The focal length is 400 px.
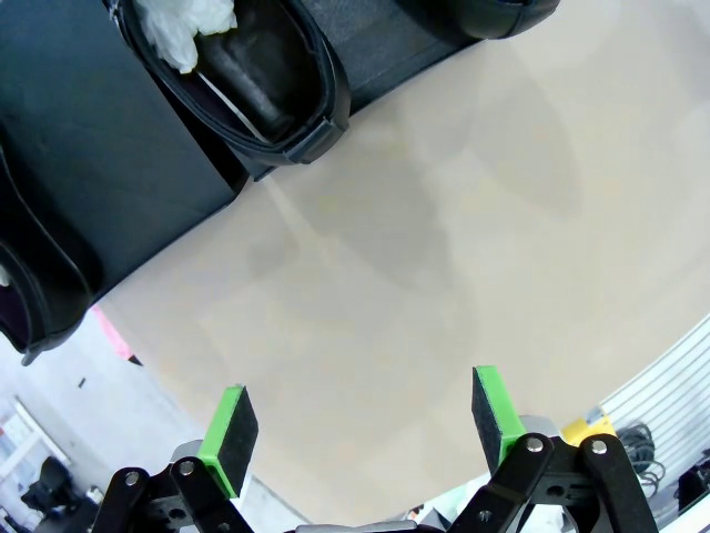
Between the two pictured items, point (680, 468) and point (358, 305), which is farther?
point (680, 468)

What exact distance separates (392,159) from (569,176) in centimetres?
15.3

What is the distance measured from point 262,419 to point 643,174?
0.45 m

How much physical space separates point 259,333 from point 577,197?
0.31 m

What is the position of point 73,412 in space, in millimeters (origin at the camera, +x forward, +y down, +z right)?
(1607, 708, -1443)

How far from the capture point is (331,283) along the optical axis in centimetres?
34.2

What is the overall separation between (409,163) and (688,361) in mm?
599

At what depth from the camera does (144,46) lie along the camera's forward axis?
0.15m

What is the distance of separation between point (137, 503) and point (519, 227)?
0.32m

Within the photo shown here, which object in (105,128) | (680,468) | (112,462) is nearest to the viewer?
(105,128)

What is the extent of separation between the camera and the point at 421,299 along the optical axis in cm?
34.3

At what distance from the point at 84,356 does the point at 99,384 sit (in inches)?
5.75

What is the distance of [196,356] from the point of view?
37.2cm

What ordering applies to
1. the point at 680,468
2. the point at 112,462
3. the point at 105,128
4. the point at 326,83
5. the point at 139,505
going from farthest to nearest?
the point at 112,462 > the point at 680,468 > the point at 105,128 > the point at 326,83 > the point at 139,505

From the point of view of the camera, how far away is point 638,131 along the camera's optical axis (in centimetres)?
28.6

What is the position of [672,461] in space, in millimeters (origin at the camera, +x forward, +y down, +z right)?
(571, 382, 643)

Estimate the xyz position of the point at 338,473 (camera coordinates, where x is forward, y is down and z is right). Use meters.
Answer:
(0.410, 0.222, -0.020)

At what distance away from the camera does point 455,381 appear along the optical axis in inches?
14.44

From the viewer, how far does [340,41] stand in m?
0.22

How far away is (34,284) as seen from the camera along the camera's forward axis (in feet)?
0.66

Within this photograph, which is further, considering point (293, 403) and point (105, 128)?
point (293, 403)

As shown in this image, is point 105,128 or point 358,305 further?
point 358,305

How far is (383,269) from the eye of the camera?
0.34m
